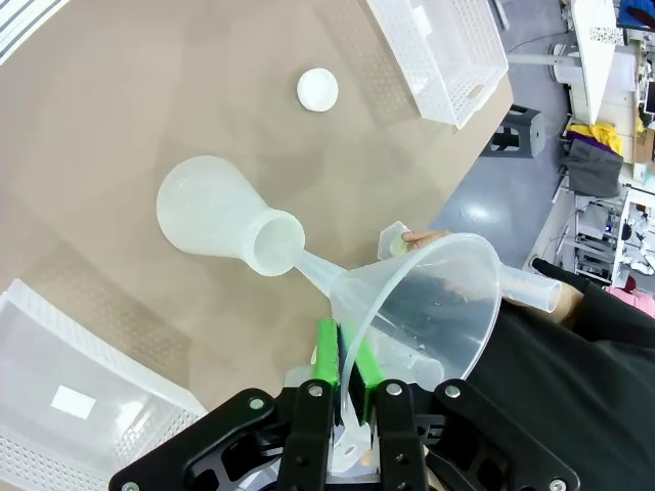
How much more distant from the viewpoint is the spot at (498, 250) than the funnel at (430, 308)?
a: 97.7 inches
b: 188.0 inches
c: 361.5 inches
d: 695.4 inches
a
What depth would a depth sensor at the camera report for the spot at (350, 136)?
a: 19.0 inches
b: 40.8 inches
a
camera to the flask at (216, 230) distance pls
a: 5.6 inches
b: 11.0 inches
b
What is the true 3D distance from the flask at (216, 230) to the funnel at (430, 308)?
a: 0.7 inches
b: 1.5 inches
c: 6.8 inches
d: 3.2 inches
c
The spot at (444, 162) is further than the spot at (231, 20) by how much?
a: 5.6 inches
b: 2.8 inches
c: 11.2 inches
c
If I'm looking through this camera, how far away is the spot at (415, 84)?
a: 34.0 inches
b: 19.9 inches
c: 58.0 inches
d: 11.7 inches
b
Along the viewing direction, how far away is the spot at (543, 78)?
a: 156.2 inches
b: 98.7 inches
b
